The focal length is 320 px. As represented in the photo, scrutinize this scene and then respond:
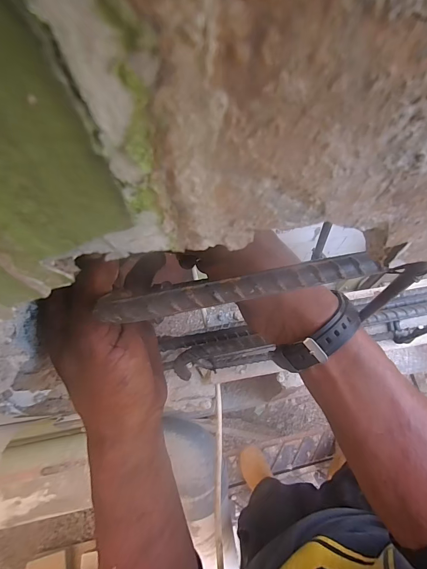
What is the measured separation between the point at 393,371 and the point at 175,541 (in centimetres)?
19.8

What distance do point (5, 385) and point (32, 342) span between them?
0.08 meters

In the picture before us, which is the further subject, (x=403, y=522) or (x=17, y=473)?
(x=17, y=473)

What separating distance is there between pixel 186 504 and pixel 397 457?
0.44 m

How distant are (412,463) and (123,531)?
0.19 m

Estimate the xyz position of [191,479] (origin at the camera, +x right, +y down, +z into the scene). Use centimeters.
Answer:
(-3.2, 31.2, 50.9)

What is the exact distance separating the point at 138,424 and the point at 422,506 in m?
0.19

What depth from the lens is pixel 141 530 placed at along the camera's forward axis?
8.34 inches

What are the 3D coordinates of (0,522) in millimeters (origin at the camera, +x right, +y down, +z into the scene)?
(-307, 349, 491)

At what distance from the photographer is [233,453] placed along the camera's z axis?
125.2cm

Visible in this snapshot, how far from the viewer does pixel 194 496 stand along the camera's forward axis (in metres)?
0.52

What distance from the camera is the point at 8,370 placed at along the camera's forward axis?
13.2cm

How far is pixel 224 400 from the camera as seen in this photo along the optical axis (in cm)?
68.9

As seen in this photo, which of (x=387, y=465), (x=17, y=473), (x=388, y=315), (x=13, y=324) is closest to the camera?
(x=13, y=324)

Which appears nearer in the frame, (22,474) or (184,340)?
(184,340)

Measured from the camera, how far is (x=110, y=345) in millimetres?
180

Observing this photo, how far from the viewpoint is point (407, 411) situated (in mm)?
197

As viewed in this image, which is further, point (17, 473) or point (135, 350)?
point (17, 473)

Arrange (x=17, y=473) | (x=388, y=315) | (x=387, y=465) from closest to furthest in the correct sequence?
(x=387, y=465) → (x=388, y=315) → (x=17, y=473)

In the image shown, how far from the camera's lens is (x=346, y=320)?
19.9 cm

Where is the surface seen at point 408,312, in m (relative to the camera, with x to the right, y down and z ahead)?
(0.185, 0.027, 0.289)

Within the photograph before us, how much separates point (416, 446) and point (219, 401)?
32.1 centimetres
